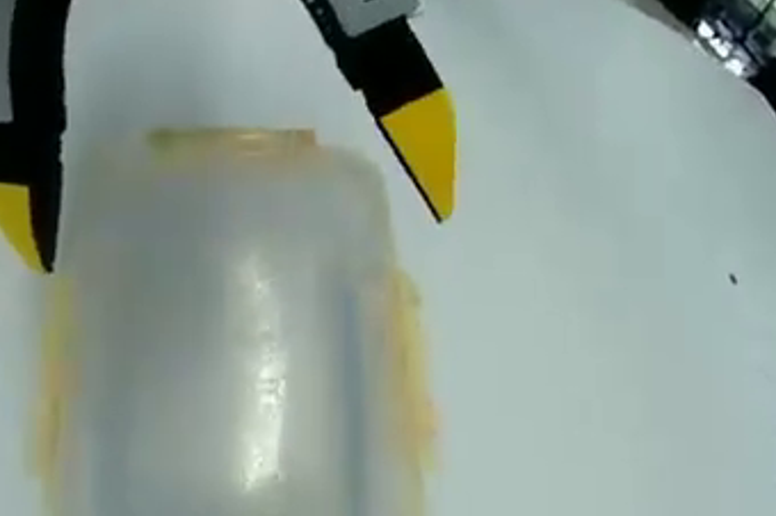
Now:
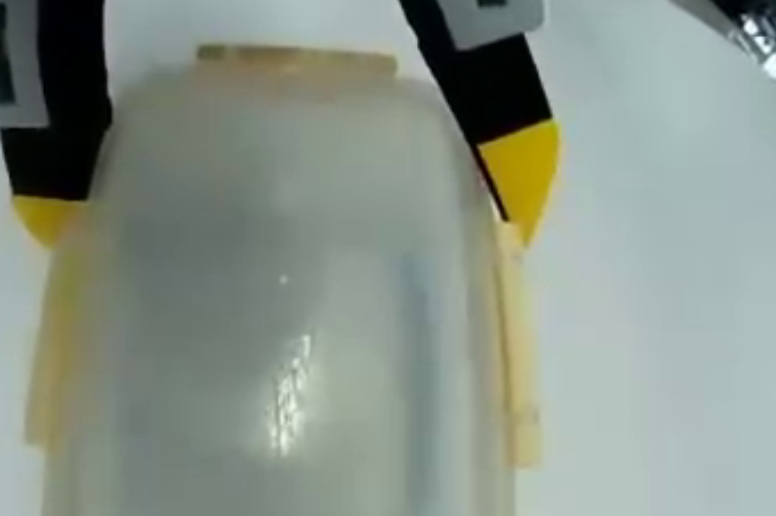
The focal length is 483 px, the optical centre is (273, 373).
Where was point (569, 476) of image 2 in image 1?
[481, 238]
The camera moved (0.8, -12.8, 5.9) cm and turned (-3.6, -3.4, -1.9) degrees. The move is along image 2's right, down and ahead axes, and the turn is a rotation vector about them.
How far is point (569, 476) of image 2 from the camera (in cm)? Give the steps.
Match in image 1: (481, 238)
Lens distortion: too large to triangulate
Estimated depth: about 17.1 cm
